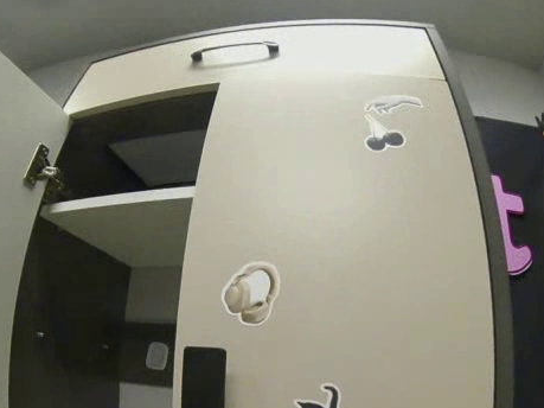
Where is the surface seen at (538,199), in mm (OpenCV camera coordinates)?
(645, -59, 771)

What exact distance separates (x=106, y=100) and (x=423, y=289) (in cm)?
49.1

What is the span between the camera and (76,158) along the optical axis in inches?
20.56

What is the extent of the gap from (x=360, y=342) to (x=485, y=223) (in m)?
0.16

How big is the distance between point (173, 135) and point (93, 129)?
130 millimetres

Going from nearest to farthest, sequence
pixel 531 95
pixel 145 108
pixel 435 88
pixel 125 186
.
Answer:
pixel 435 88, pixel 145 108, pixel 125 186, pixel 531 95

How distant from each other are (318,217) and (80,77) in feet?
1.67

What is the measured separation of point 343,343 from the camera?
0.26 metres

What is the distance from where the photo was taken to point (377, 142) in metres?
0.36

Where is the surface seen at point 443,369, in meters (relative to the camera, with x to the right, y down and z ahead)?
(0.130, 0.134, 0.236)

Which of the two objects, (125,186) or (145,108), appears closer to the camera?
(145,108)

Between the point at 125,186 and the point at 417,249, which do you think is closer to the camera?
the point at 417,249

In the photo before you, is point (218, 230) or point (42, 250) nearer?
point (218, 230)

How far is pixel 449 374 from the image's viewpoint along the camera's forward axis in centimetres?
23.3

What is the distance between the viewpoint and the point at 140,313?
63.0cm

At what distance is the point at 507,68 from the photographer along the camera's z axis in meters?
1.64

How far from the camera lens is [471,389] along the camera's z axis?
22.3 cm

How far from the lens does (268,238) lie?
1.038 feet

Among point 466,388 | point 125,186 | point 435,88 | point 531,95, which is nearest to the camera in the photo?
point 466,388

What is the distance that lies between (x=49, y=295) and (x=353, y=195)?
423mm

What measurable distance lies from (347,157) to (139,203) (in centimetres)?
24.6

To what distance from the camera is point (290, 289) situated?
0.948 feet

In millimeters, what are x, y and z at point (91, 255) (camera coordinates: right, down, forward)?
(-294, 79, 566)
